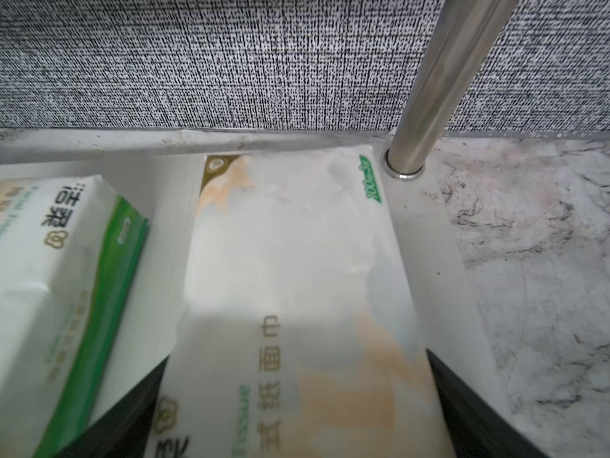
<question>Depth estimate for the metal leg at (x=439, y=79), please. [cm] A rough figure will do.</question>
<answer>~12 cm</answer>
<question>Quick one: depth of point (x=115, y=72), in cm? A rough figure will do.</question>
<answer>~27 cm</answer>
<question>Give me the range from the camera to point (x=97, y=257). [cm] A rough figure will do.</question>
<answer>~13 cm</answer>
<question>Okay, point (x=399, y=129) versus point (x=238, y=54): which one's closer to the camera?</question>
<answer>Point (x=399, y=129)</answer>
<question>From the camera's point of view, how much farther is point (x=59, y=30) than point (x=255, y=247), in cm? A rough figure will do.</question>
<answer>~15 cm</answer>
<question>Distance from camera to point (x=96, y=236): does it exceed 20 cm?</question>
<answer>No</answer>
